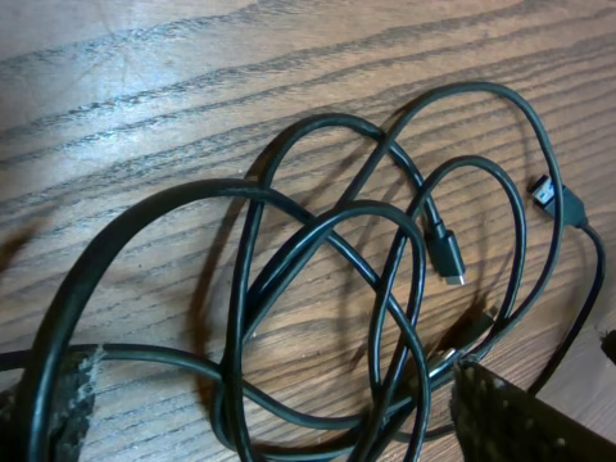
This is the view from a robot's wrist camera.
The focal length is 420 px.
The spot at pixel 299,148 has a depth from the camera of 14.5 cm.
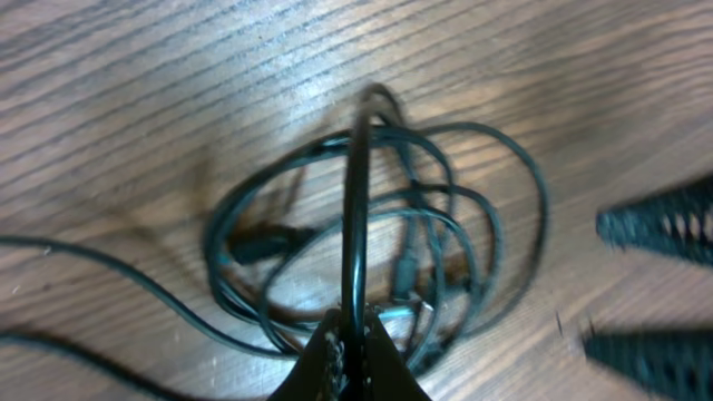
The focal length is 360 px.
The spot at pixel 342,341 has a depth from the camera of 7.8 cm.
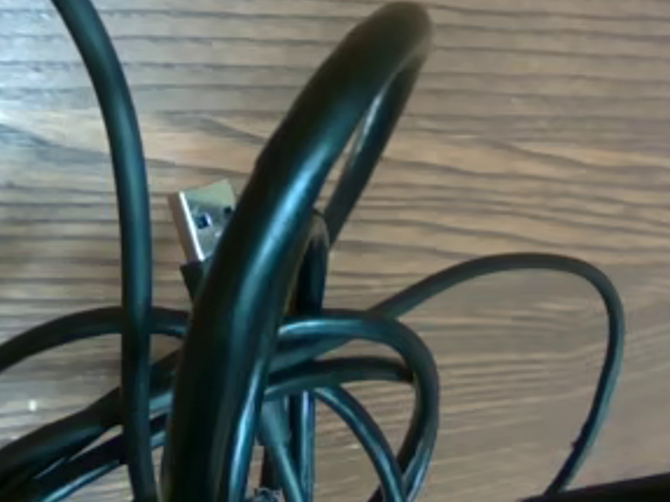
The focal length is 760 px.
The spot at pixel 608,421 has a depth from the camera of 39.8 cm.
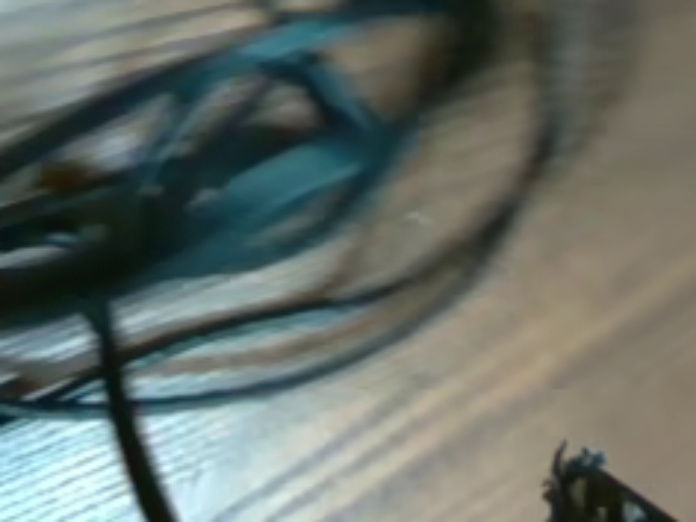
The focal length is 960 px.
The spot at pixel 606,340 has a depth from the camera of 31.0 cm.
